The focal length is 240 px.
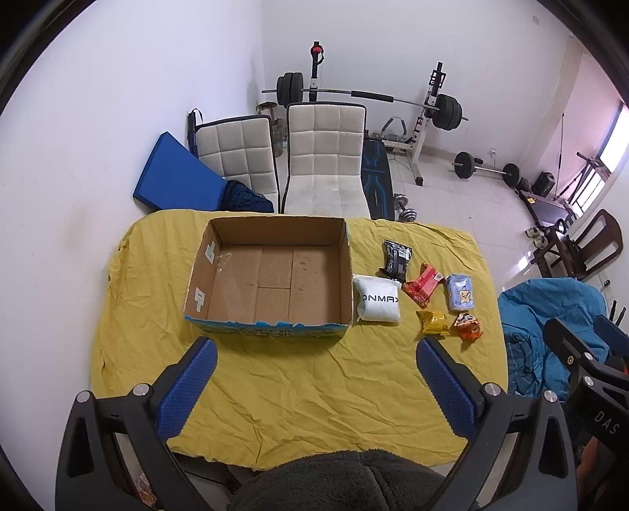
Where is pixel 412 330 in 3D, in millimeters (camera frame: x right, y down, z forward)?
(231, 152, 531)

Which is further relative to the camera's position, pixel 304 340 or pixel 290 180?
pixel 290 180

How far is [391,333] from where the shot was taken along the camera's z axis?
0.529m

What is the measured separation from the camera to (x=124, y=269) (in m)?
0.557

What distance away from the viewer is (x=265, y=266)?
60.5 cm

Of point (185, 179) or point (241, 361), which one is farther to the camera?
point (185, 179)

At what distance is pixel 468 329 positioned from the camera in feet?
1.621

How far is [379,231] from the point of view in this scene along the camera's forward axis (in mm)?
676

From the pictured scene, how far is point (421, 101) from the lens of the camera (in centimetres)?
171.3

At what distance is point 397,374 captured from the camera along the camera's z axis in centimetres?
47.9

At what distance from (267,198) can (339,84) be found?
1459mm

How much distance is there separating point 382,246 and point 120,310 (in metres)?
0.773

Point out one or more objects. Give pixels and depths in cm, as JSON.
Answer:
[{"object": "orange packet", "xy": [469, 326], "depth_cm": 49.2}, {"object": "black packet", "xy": [396, 255], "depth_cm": 62.7}, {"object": "blue mat", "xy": [172, 172], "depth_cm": 76.4}, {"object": "yellow tablecloth", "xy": [298, 385], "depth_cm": 46.3}, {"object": "red packet", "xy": [422, 284], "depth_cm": 56.8}, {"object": "white pouch", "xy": [376, 300], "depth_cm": 52.3}]

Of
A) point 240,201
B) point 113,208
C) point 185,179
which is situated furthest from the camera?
point 240,201

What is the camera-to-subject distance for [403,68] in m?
1.461

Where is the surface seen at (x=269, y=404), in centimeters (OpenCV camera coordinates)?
(-9.8, 28.6, 43.7)

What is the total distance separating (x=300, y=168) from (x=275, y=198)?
0.783ft

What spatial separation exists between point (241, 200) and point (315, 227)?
0.637 metres
